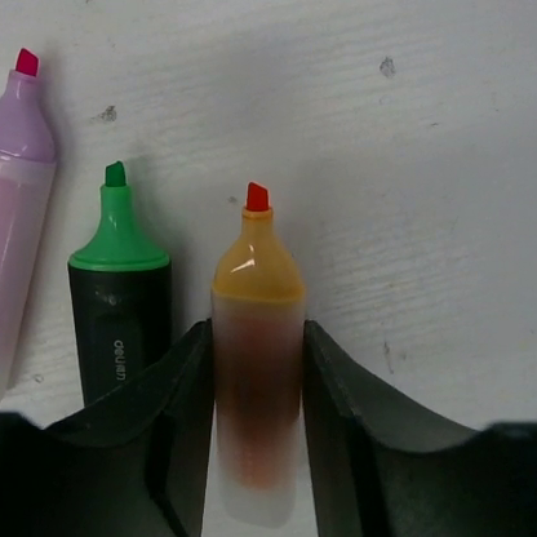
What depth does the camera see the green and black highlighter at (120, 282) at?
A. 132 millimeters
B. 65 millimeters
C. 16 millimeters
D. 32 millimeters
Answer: A.
